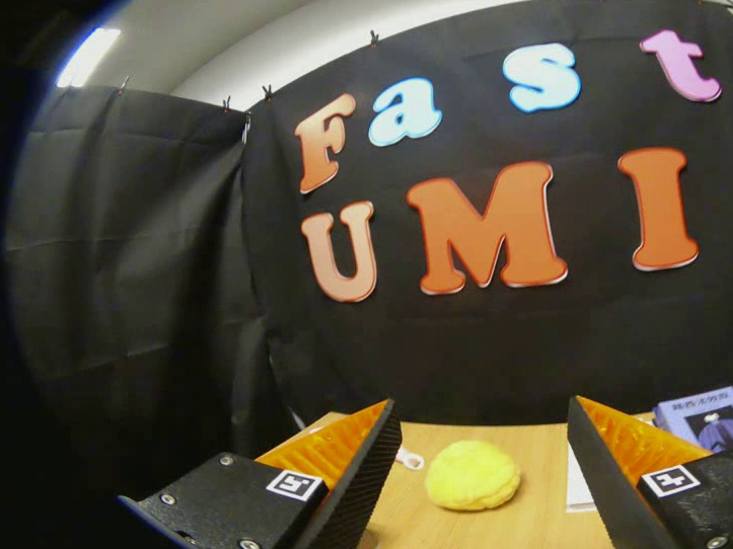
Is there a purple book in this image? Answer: Yes.
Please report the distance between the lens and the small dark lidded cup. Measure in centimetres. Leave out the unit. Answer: No small dark lidded cup visible.
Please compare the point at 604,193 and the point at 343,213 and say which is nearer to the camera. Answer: point at 604,193
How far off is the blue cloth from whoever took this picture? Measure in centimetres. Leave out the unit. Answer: No blue cloth in view.
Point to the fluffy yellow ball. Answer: 472,476
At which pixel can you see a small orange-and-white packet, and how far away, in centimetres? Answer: Not in the image.
